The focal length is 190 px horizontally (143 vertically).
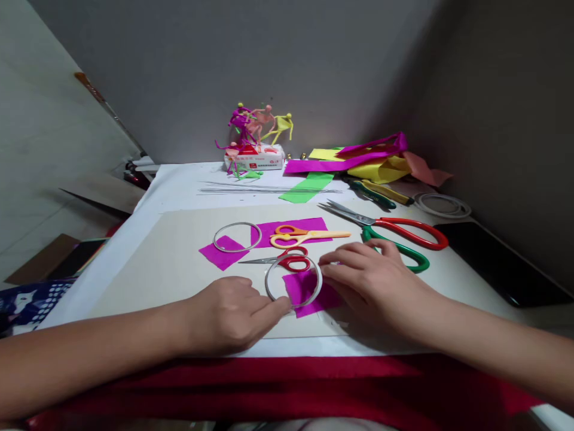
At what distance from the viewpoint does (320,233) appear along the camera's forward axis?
0.317 m

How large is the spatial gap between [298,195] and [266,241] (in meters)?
0.178

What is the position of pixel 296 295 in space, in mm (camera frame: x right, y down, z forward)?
(12, 137, 238)

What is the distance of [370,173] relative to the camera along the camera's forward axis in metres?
0.443

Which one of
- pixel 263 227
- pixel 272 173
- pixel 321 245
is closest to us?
pixel 321 245

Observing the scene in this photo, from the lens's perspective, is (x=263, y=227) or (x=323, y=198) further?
(x=323, y=198)

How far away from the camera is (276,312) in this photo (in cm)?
17.8

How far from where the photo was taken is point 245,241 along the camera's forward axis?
12.46 inches

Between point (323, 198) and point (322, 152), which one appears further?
point (322, 152)

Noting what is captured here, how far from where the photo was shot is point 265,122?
1.494 ft

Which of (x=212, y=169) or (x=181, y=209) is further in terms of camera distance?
(x=212, y=169)

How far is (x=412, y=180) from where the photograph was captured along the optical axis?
464 millimetres

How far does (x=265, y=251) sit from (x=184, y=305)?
141 mm

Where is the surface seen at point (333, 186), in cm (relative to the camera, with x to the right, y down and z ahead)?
(11.4, -9.3, 45.7)

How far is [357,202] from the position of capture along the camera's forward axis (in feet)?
1.291

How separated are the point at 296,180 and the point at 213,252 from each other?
310 mm

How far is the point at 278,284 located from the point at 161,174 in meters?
0.572

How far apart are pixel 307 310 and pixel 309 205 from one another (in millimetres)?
249

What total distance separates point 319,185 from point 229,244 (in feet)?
0.941

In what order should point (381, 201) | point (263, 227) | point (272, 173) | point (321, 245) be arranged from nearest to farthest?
point (321, 245) → point (263, 227) → point (381, 201) → point (272, 173)

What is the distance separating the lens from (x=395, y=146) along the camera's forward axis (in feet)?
1.293

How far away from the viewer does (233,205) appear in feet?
1.352

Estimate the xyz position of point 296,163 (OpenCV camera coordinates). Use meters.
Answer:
(0.025, -0.190, 0.518)
